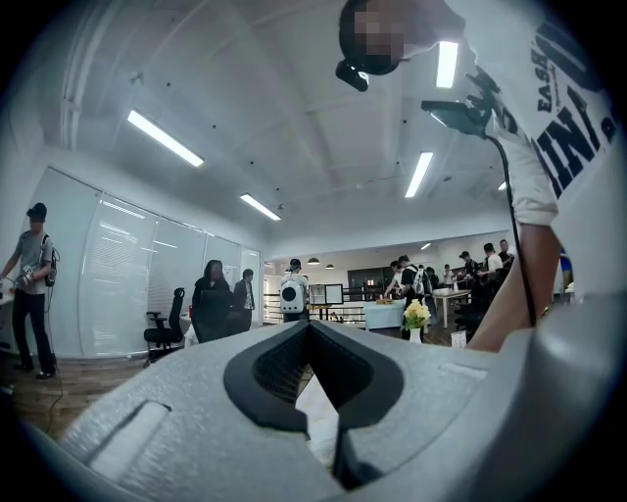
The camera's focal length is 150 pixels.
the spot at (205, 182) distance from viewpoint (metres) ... 2.90
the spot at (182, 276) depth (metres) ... 2.31
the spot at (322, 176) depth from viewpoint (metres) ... 3.51
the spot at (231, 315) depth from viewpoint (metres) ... 1.26
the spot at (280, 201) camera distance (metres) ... 4.37
